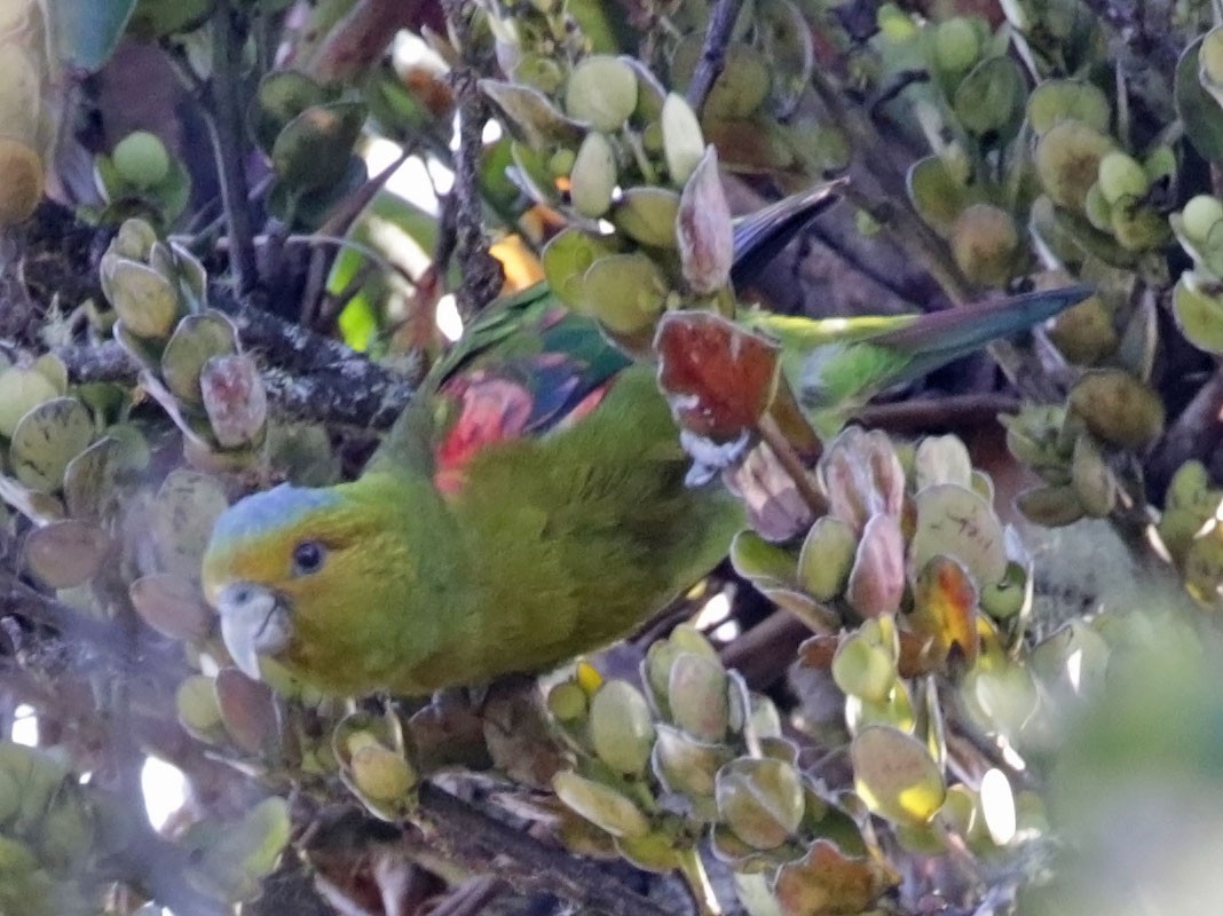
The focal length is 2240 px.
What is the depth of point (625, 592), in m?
0.518
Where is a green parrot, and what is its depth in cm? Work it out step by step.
Position in the image: (502, 506)
Edge pixels: (227, 641), (1082, 292)
Apparent size = sqrt((1082 - 227)^2 + (641 - 292)^2) = 923 px
Real size ≈ 21.5 cm
Distance = focal length * real size / apparent size = 2240 * 21.5 / 923 = 52.2 cm
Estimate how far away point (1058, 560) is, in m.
0.433
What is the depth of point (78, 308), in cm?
45.2
